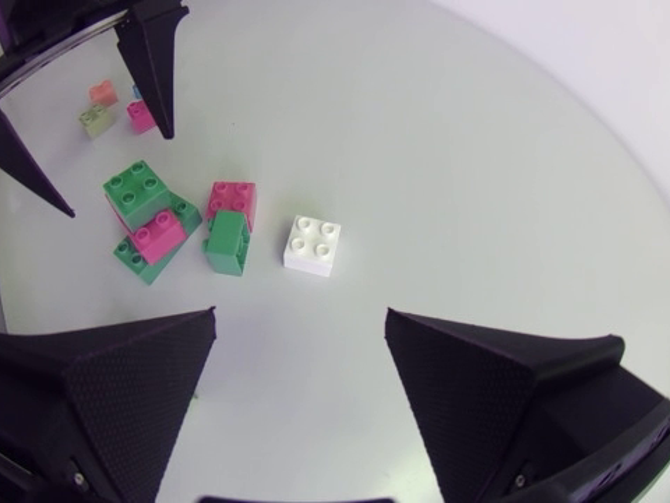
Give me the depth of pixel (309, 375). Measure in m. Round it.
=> I'd say 0.18m.
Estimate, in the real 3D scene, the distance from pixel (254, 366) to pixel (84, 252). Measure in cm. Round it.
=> I'd say 16cm.
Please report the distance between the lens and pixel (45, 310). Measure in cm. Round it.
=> 17cm.
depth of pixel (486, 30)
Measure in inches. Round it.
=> Around 20in.
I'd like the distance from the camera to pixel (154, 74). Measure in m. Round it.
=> It's roughly 0.13m from the lens.
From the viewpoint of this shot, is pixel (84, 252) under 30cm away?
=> yes
